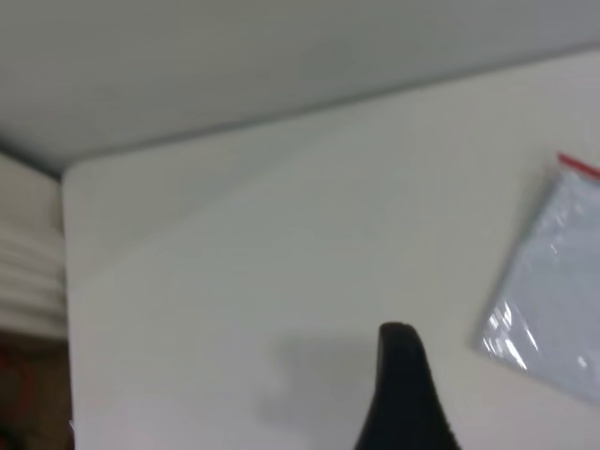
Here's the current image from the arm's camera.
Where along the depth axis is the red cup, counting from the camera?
I don't see a red cup.
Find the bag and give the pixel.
(553,300)
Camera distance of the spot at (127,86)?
Approx. 60.0 cm.
